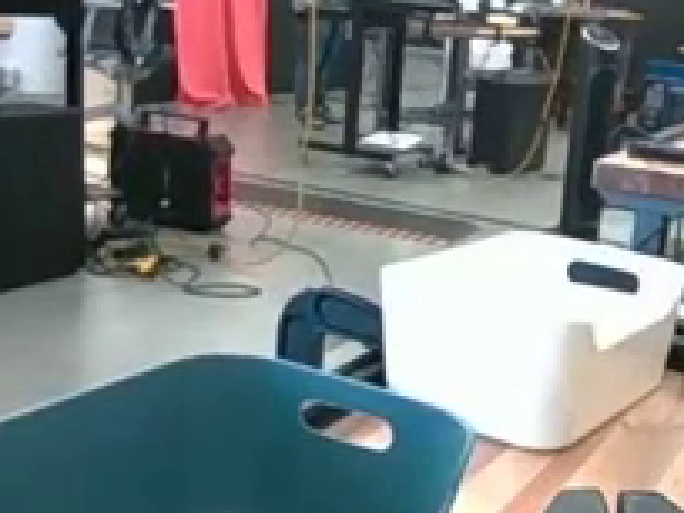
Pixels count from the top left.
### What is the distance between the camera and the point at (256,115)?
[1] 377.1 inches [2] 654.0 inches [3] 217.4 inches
3

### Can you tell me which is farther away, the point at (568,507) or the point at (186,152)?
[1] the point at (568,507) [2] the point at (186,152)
2

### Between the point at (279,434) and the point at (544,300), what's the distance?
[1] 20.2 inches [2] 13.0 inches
2

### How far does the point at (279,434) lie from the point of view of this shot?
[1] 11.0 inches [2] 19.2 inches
2

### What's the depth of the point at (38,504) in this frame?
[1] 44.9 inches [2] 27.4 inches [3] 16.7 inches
3

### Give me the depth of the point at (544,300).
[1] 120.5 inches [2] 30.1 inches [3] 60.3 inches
2

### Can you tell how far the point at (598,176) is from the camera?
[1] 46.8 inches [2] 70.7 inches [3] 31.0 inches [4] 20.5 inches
2

